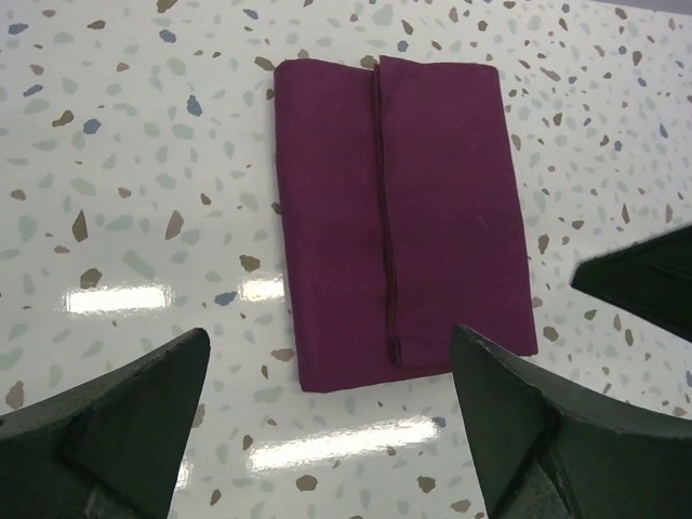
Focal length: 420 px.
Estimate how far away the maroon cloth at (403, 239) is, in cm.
40.8
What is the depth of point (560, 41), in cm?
54.0
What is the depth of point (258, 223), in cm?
39.4
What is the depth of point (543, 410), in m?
0.080
